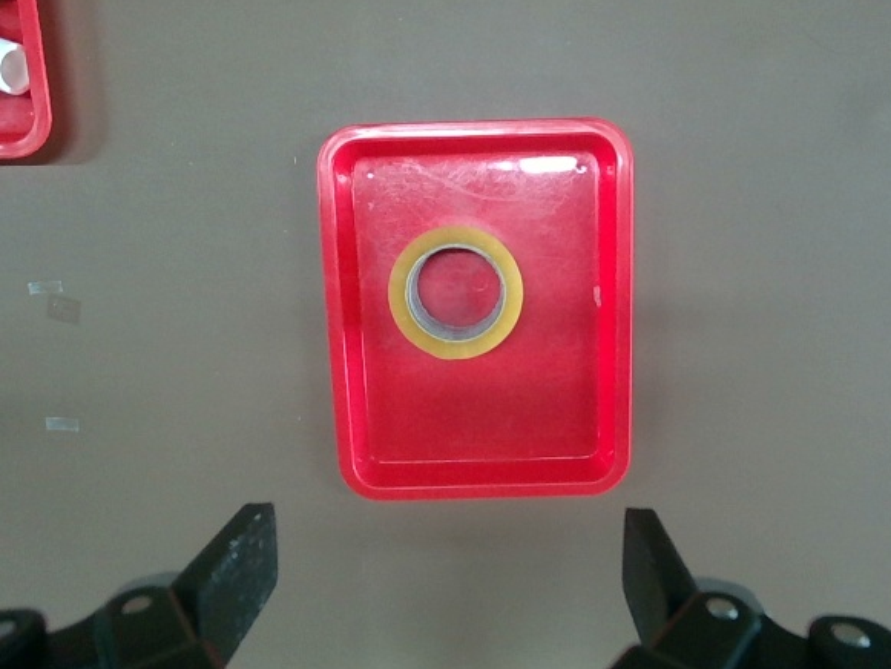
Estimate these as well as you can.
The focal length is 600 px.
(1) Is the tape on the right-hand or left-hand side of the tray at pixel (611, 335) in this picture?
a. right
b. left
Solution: b.
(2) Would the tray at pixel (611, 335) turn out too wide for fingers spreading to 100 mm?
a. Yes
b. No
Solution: a.
